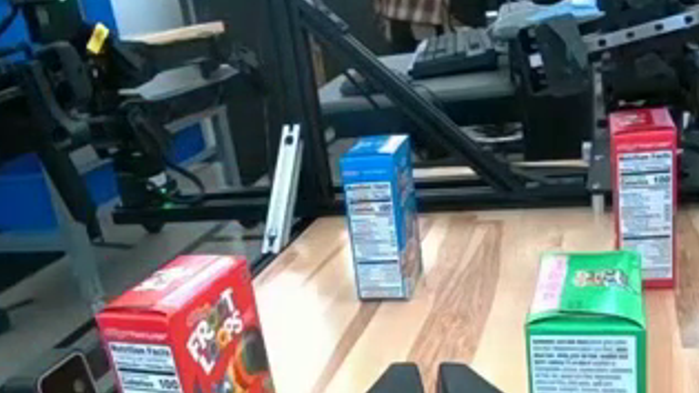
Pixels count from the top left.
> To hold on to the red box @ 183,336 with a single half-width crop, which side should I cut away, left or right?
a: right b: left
a
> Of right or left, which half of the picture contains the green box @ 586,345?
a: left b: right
b
